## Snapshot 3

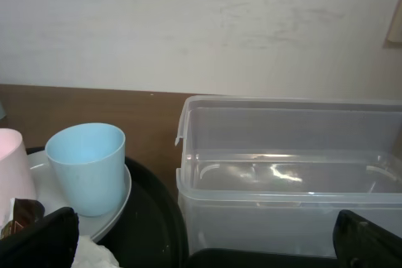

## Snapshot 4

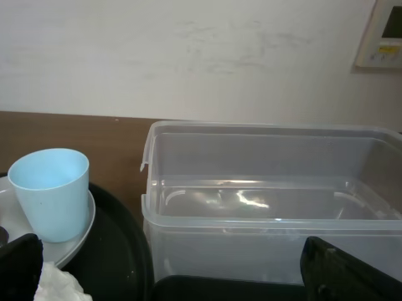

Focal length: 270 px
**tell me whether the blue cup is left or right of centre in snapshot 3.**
left

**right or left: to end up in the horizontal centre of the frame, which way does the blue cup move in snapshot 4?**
right

